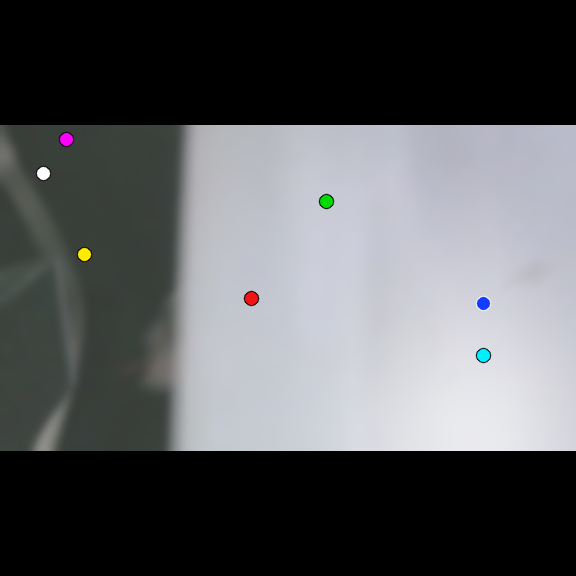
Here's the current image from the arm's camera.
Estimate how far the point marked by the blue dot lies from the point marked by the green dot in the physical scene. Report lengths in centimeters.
8.6 cm

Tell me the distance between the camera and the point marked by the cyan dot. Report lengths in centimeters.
24.3 cm

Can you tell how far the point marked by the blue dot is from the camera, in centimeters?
24.9 cm

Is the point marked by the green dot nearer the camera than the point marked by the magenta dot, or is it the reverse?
the point marked by the green dot

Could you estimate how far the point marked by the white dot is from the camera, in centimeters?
42.0 cm

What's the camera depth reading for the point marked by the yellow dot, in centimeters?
41.3 cm

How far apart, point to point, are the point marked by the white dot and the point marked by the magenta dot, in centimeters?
3.2 cm

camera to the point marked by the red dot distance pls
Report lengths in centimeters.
27.0 cm

